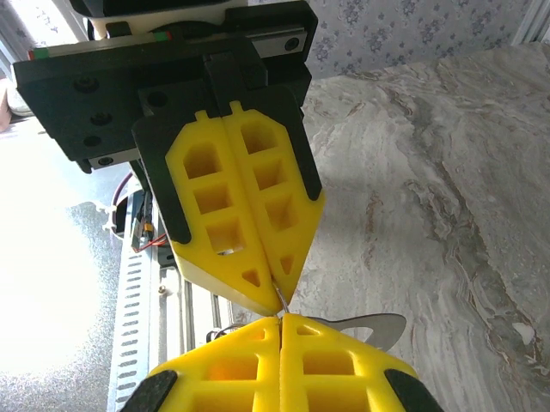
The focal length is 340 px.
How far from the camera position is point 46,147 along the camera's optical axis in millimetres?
583

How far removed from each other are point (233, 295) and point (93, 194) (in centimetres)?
48.0

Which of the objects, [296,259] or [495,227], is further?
[495,227]

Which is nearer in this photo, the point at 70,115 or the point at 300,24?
the point at 70,115

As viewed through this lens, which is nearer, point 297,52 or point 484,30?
point 297,52

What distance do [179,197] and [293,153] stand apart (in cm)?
3.8

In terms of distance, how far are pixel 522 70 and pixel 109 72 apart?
774mm

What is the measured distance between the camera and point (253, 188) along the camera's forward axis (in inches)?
4.03

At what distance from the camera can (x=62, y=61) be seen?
9.3 cm

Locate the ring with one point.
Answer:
[282,299]

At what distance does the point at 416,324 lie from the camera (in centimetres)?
35.0

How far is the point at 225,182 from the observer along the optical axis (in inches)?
3.93

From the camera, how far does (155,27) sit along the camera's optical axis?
0.372 feet

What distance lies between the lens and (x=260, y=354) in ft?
0.23

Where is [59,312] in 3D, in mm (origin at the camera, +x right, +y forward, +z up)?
(-253, 388, -125)

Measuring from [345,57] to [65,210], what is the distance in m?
0.59

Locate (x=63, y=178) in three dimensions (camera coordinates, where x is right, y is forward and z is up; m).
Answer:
(-0.338, 0.528, 0.044)

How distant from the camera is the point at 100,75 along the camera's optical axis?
3.79 inches
